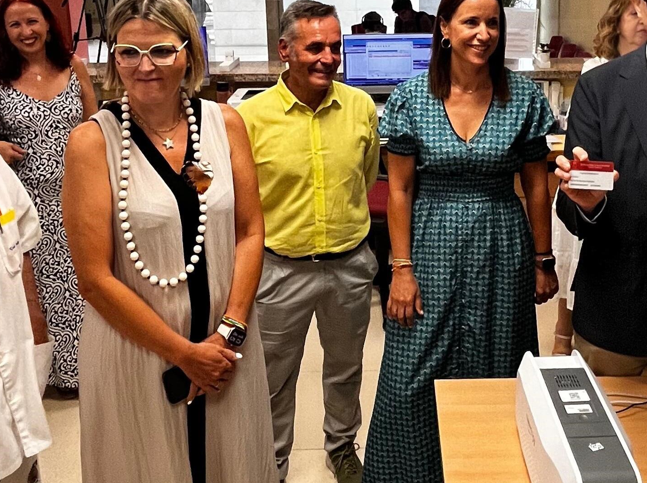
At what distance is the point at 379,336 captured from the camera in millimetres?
4537

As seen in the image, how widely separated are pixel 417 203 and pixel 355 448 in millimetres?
1084

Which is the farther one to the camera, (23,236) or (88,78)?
(88,78)

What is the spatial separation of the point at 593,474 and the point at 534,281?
1142 mm

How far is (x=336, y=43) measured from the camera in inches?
104

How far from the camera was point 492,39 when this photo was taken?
2.36 metres

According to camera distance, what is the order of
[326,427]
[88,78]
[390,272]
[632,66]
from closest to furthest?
[632,66]
[326,427]
[88,78]
[390,272]

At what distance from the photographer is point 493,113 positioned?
242cm

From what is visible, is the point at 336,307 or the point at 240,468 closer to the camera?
the point at 240,468

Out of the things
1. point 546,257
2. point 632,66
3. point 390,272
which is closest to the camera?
point 632,66

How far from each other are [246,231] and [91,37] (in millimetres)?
9544

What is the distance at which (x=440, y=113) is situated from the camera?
244 centimetres

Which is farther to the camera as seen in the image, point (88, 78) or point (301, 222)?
point (88, 78)

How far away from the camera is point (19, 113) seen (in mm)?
3544

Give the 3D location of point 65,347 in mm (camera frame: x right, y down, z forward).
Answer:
(-1044, 434, 3949)

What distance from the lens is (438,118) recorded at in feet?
7.98

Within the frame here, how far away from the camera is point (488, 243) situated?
96.6 inches

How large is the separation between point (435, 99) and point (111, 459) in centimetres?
119

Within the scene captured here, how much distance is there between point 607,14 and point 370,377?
1.84m

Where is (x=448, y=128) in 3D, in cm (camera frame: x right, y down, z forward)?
(32, -29, 241)

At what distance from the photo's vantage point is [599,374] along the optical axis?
2.33 m

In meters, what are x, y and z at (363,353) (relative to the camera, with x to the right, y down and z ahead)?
(0.15, 0.41, 3.44)

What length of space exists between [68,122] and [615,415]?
2.48 m
